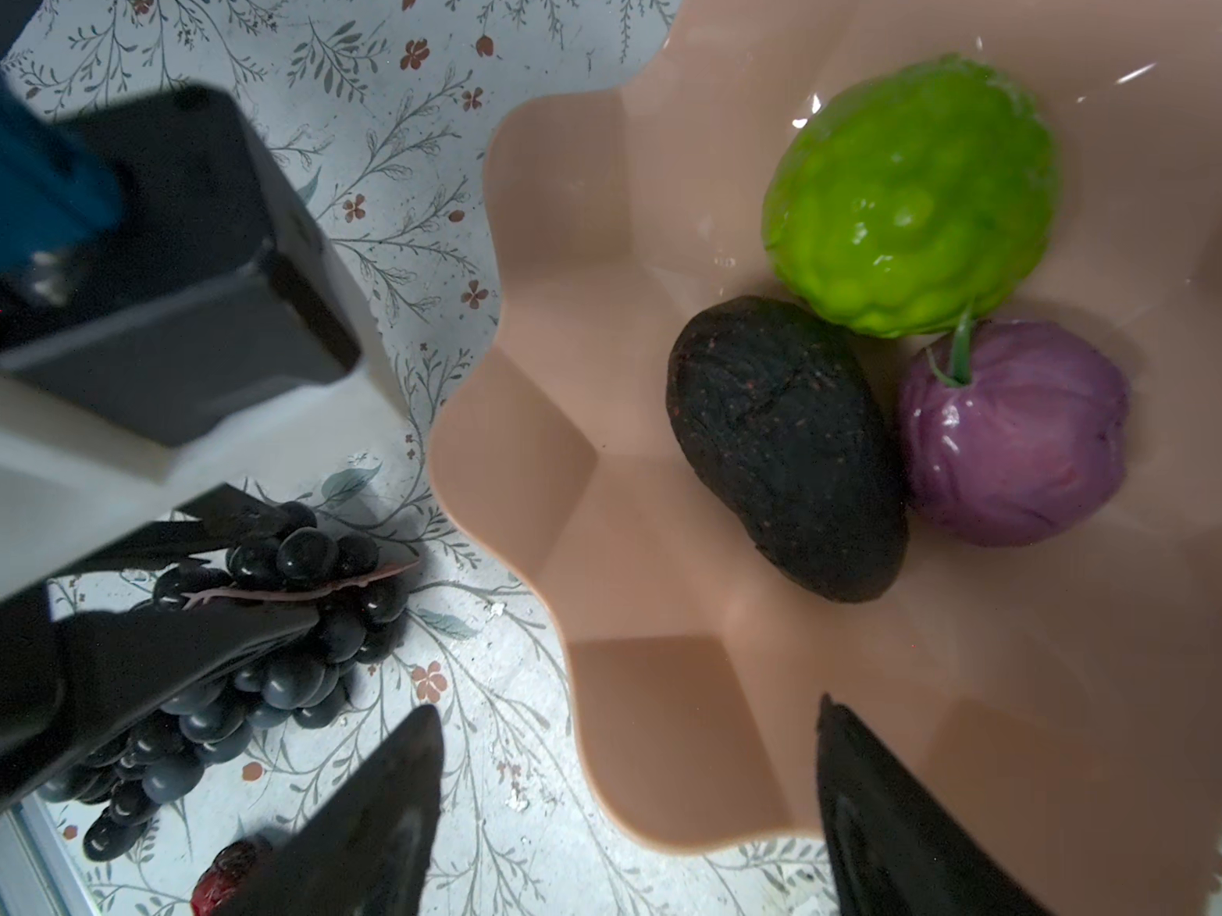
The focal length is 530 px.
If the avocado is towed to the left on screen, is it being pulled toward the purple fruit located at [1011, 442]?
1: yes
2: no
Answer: 2
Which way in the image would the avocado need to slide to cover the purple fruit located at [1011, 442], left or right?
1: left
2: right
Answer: 2
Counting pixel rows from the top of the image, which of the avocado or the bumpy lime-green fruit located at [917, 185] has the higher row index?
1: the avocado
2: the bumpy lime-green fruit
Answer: 1
